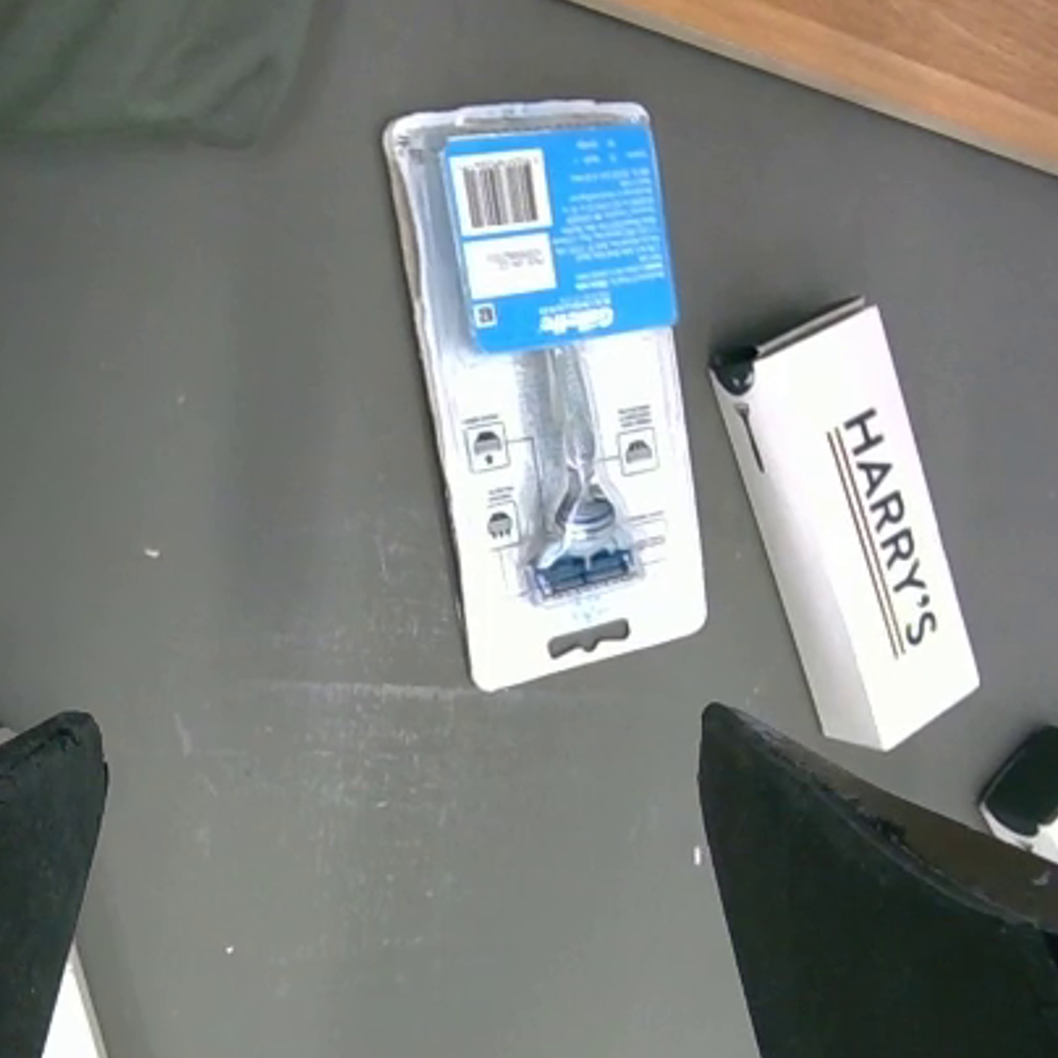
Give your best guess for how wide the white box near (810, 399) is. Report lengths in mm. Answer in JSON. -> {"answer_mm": 64}
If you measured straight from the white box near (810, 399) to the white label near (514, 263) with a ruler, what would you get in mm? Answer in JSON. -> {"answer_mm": 124}
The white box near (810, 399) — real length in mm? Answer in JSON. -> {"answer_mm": 167}
